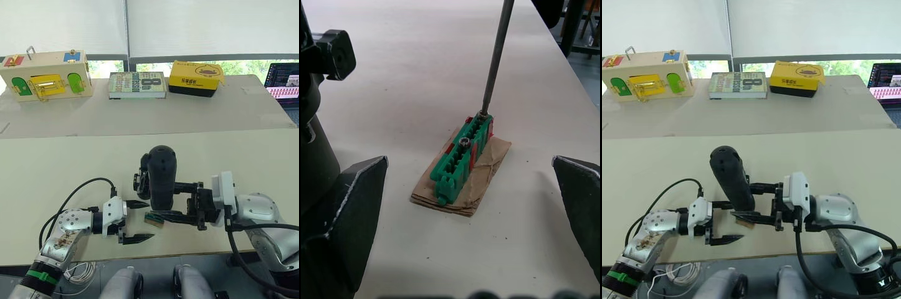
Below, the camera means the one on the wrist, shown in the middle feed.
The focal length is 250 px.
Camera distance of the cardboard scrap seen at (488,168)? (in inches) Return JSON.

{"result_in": 4.4}

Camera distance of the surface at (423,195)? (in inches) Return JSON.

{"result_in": 3.9}

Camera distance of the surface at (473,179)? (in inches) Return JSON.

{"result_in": 4.1}

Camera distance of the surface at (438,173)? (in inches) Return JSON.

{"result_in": 3.7}

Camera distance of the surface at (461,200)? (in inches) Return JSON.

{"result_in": 3.8}

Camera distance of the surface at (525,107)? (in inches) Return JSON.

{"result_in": 5.9}

